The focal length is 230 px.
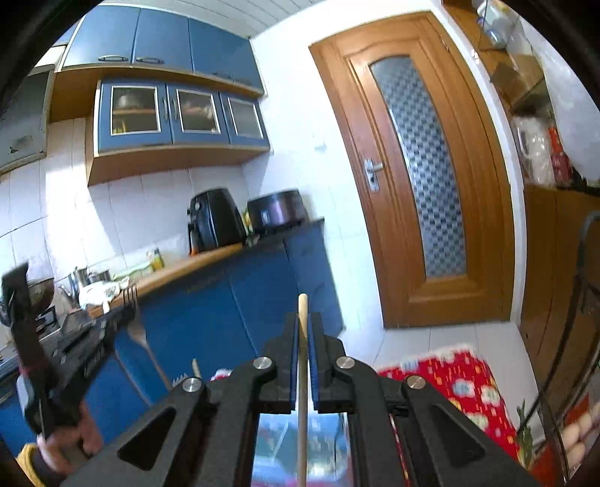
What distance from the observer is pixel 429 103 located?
2.762 ft

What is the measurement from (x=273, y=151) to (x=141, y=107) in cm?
90.9

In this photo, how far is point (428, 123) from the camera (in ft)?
2.933

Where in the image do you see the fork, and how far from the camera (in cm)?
(137, 330), 20.1 cm

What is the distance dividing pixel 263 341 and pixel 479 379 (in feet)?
2.635

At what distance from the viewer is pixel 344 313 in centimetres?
153.4

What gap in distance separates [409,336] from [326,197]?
988mm

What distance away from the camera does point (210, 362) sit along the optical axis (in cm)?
67.9

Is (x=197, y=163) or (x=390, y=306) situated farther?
(x=390, y=306)

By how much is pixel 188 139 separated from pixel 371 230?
1061mm

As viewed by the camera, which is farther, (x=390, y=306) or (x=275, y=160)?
(x=275, y=160)

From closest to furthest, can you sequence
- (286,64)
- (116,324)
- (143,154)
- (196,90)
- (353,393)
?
(353,393), (116,324), (143,154), (196,90), (286,64)

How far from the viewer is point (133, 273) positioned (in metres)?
0.806

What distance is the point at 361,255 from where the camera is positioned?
4.417 ft

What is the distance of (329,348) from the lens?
0.292 ft

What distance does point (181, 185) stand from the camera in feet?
3.785

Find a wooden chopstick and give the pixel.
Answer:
(302, 375)

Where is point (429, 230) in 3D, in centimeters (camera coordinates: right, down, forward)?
(68.5, -15.9, 108.0)

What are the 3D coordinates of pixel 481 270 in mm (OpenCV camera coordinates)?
(989, 56, 977)
